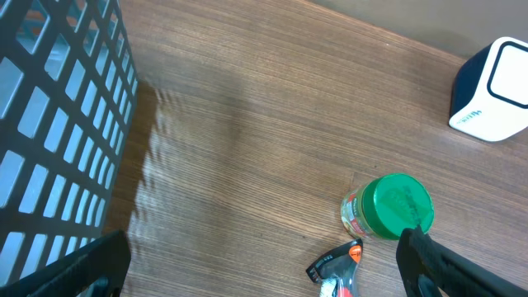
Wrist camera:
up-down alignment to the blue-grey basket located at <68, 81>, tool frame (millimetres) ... up 37
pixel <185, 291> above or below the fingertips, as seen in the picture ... below
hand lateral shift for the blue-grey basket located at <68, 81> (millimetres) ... left 124
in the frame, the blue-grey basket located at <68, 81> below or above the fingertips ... above
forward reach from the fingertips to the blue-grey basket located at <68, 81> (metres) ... 0.100
